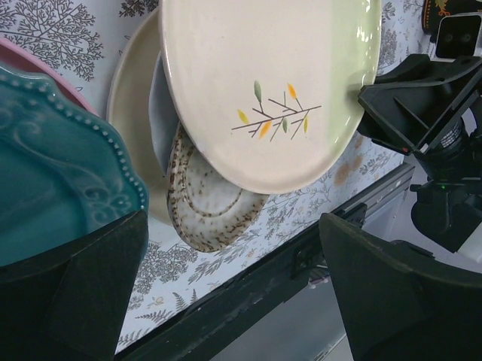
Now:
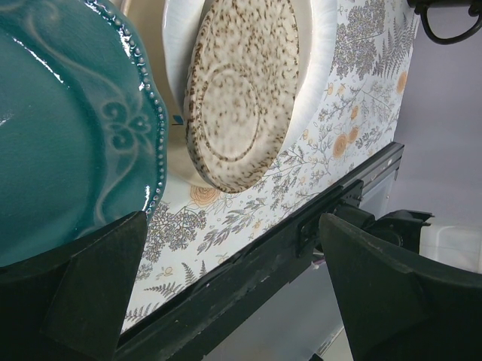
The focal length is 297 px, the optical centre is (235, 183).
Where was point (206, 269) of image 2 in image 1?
[197, 296]
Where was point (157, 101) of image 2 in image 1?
[136, 183]
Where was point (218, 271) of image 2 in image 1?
[210, 296]
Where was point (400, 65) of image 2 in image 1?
hidden
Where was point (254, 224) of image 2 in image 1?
[247, 253]
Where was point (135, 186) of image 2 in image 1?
hidden
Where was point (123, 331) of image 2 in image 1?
[115, 353]
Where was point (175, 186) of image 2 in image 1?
[165, 227]
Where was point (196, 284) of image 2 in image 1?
[187, 310]
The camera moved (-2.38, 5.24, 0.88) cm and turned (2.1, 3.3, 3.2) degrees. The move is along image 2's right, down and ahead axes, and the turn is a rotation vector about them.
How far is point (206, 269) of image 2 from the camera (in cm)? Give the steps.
Match in image 1: (197, 296)
Lens distortion: small
With the camera's turn undone = (197, 296) rotated by (-2.1, -3.3, -3.2) degrees = (186, 312)
Shift in y = 312 - 269 = 43 px
Pixels from centre = 312 - 183 = 129 px
Depth = (focal length * move down - pixels from centre * move ahead) / shift = (297 * 5.24 - 129 * 0.88) / 43 = (1556.28 - 113.52) / 43 = 1442.76 / 43 = 33.6 cm
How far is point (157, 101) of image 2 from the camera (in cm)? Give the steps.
Match in image 1: (136, 183)
Lens distortion: small
With the camera's turn undone = (136, 183) rotated by (-2.1, -3.3, -3.2) degrees = (117, 200)
Shift in y = 200 - 101 = 99 px
Pixels from centre = 200 - 183 = 17 px
Depth = (focal length * move down - pixels from centre * move ahead) / shift = (297 * 5.24 - 17 * 0.88) / 99 = (1556.28 - 14.96) / 99 = 1541.32 / 99 = 15.6 cm
